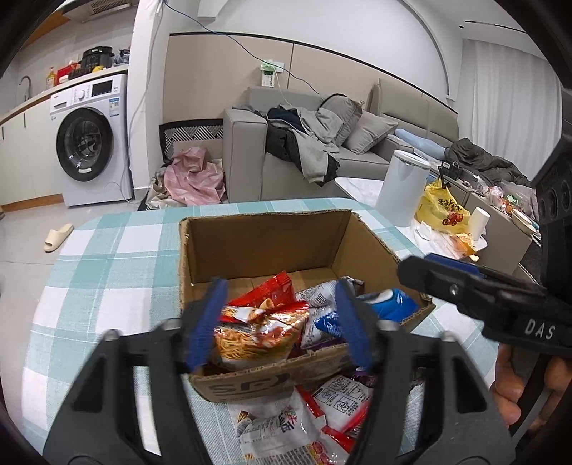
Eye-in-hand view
The point at (400, 186): how much farther than the point at (389, 304)?
22.0 in
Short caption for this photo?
Snack packets on a table indoors
From the camera, how far is the open cardboard box at (264, 246)?
11.8 in
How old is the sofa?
Can't tell from the photo
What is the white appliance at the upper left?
A front-loading washing machine
